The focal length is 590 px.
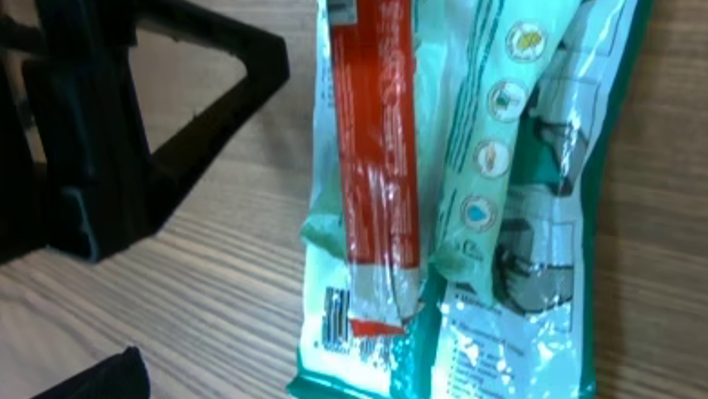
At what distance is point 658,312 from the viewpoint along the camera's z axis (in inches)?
7.72

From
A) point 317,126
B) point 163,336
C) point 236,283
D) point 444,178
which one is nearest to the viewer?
point 444,178

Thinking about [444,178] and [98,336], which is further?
[98,336]

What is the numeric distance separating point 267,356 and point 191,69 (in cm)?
15.5

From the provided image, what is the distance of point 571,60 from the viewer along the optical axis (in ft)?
0.584

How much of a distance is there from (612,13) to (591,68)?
0.058 feet

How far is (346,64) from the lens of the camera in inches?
7.61

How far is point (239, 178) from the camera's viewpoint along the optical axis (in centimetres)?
30.8

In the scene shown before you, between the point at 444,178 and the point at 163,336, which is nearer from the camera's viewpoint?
the point at 444,178

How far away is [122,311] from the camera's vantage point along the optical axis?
0.396 meters

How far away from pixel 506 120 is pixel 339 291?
12.0cm

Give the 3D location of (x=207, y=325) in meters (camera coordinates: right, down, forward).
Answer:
(-0.081, 0.070, 0.348)

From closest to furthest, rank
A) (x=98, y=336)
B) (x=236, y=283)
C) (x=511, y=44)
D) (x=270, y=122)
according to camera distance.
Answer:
(x=511, y=44) < (x=270, y=122) < (x=236, y=283) < (x=98, y=336)

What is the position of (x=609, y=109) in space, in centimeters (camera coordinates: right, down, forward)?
(8.3, -2.9, 18.2)

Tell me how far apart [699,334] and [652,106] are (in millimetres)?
80

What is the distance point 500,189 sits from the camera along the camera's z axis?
18.3cm

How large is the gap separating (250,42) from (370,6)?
0.127 feet

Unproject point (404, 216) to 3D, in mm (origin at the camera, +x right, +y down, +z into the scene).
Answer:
(18, 6, 198)

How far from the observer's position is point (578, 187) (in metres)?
0.187

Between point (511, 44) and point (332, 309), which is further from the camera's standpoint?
point (332, 309)

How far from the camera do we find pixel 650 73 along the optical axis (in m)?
0.182

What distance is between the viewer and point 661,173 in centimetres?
18.6
